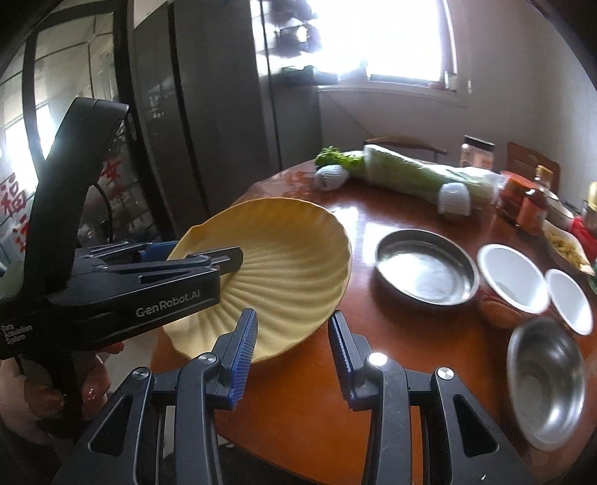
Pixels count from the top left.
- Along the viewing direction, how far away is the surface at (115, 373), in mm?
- ~745 millimeters
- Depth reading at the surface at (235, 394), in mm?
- ~68 millimeters
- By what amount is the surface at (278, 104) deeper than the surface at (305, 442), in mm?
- ~707 millimeters
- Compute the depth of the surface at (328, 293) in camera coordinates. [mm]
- ~139 millimeters
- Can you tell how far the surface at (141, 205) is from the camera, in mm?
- ~1417 millimeters
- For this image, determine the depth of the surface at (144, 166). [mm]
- ~1268 millimeters
